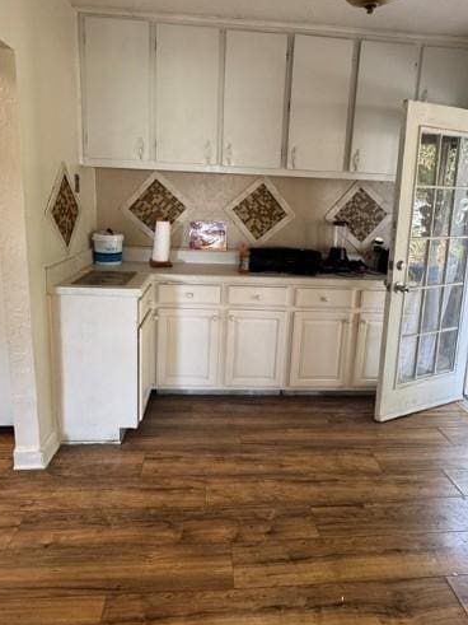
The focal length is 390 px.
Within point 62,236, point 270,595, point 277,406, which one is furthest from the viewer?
point 277,406

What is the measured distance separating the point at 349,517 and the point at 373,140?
2.33 m

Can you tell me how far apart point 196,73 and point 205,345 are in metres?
1.88

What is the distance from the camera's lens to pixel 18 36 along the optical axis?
1.73 metres

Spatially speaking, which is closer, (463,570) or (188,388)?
(463,570)

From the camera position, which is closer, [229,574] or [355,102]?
[229,574]

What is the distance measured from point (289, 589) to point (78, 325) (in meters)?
1.59

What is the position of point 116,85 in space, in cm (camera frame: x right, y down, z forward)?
(-79, -153, 249)

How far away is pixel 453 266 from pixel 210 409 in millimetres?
1977

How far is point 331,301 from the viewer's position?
277cm

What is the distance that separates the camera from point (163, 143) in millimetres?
2618

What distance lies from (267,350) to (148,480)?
1.14 m

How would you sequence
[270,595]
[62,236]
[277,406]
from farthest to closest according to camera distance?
[277,406] > [62,236] > [270,595]

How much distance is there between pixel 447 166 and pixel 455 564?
7.19 feet

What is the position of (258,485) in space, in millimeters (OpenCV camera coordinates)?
(132, 860, 2163)

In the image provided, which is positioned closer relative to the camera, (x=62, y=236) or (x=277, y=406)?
(x=62, y=236)

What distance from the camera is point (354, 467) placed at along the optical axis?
91.1 inches

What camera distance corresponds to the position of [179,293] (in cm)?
274

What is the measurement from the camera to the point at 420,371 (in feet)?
9.35

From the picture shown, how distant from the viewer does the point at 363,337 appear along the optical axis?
288 centimetres

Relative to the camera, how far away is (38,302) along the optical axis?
212cm

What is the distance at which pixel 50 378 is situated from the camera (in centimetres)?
233

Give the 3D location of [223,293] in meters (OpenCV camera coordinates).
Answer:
(-0.07, -0.16, 2.74)
